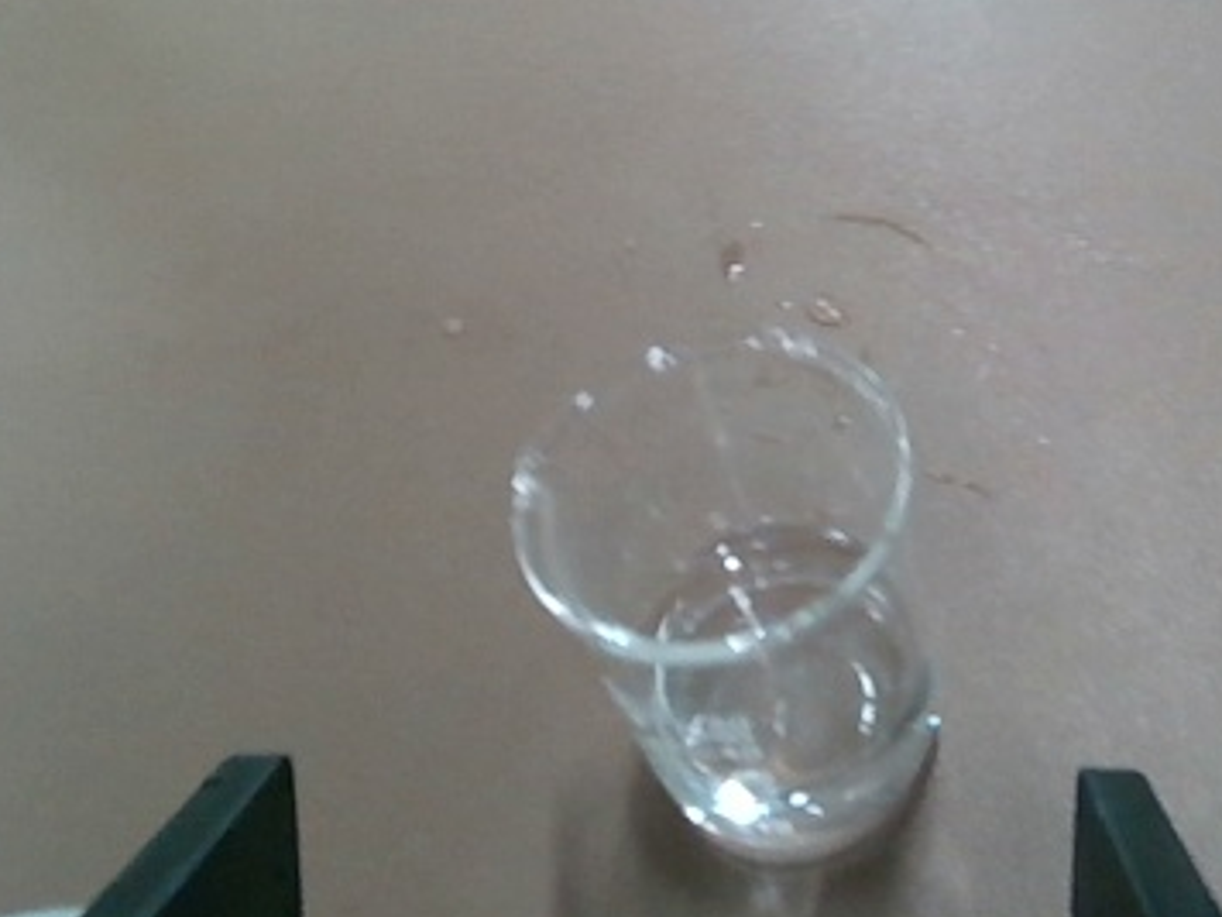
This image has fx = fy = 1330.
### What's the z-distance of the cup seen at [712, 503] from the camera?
22.8 centimeters

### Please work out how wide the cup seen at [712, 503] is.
5.8 centimeters

